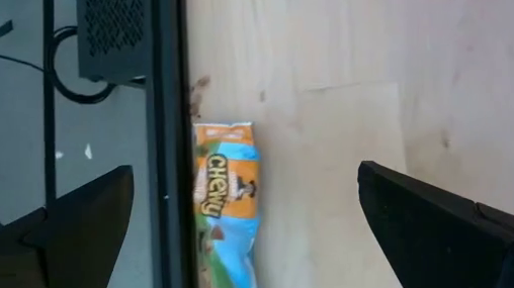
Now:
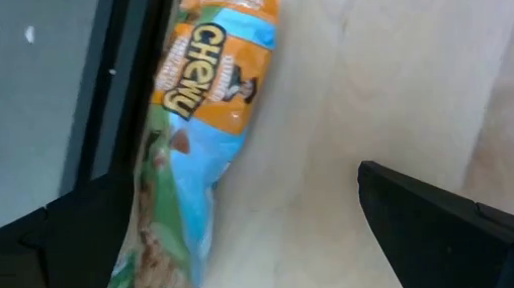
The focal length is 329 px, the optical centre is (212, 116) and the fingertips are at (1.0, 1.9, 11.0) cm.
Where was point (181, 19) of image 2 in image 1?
[199, 154]
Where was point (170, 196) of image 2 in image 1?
[220, 269]
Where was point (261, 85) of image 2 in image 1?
[258, 184]
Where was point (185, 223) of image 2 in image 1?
[235, 286]
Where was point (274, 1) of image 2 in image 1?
[248, 132]
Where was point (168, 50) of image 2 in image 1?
[196, 175]
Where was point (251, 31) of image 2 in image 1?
[240, 154]
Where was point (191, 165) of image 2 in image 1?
[228, 246]
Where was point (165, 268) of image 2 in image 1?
out of view
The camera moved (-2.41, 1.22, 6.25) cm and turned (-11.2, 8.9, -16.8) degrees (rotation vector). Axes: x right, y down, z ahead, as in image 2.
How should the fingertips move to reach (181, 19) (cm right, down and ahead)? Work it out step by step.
Match in image 1: (199, 154)
Lens distortion: small
With the camera's turn undone = (199, 154) rotated by (11.2, -8.9, 16.8) degrees = (147, 77)
Shift in y = 77 - 19 = 58 px
Pixels from centre = 77 - 116 = -39 px
Depth = (focal length * move down - pixels from centre * move ahead) / shift = (329 * 1.22 - (-39) * 6.25) / 58 = (401.38 - (-243.75)) / 58 = 645.13 / 58 = 11.1 cm
Right of the camera = (x - centre x) * depth / focal length = (181 - 212) * 11.1 / 329 = -1.0 cm
Down from the camera = (y - centre y) * depth / focal length = (19 - 116) * 11.1 / 329 = -3.3 cm
From the fingertips = (right, down, depth) - fingertips = (-1.0, -3.3, 11.1) - (1.0, 1.9, 11.0) = (-2.0, -5.2, 0.1) cm
Would closing now pinch that exact spot? no
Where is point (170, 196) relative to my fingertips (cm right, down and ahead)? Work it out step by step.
Match in image 1: (220, 269)
Lens distortion: small
With the camera's turn undone = (220, 269) rotated by (11.2, -8.9, 16.8) degrees = (137, 188)
Shift in x = 137 - 170 = -33 px
Pixels from centre = 137 - 212 = -75 px
Depth = (focal length * move right - pixels from centre * move ahead) / shift = (329 * (-2.41) - (-75) * 6.25) / (-33) = (-792.89 - (-468.75)) / (-33) = -324.14 / (-33) = 9.8 cm
Right of the camera = (x - centre x) * depth / focal length = (170 - 212) * 9.8 / 329 = -1.3 cm
Down from the camera = (y - centre y) * depth / focal length = (196 - 116) * 9.8 / 329 = 2.4 cm
From the fingertips = (right, down, depth) - fingertips = (-1.3, 2.4, 9.8) - (1.0, 1.9, 11.0) = (-2.3, 0.5, -1.2) cm
Would closing now pinch that exact spot? maybe
